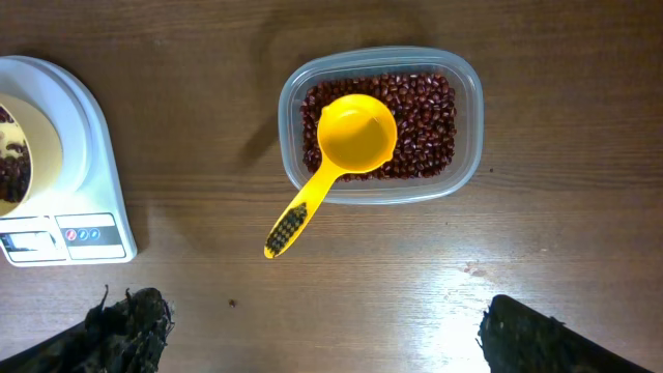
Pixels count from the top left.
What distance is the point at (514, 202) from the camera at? 342 mm, roughly.
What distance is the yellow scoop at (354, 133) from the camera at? 277 mm, roughly.
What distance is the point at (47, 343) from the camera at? 63 mm, roughly.
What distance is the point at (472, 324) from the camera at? 376 mm, roughly.
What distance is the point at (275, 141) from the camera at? 347 mm, roughly.
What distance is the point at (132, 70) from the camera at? 342 mm, roughly.
